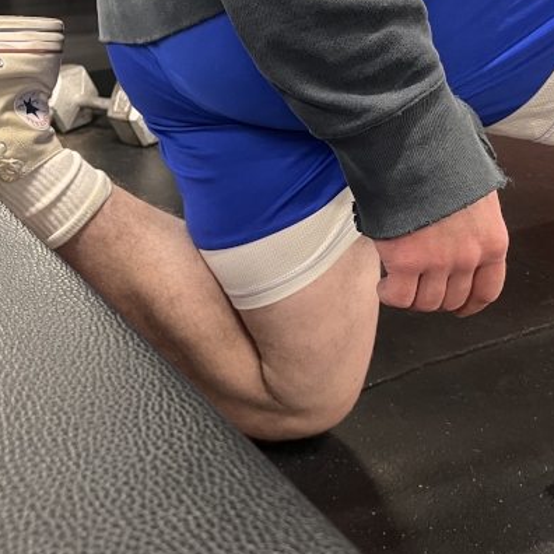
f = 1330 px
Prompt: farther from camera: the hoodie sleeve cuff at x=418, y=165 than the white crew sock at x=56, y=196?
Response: no

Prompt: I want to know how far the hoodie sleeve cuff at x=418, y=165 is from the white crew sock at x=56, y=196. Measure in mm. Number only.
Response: 476

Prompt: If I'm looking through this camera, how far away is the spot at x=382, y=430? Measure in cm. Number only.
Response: 133

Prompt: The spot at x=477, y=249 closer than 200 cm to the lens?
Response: yes

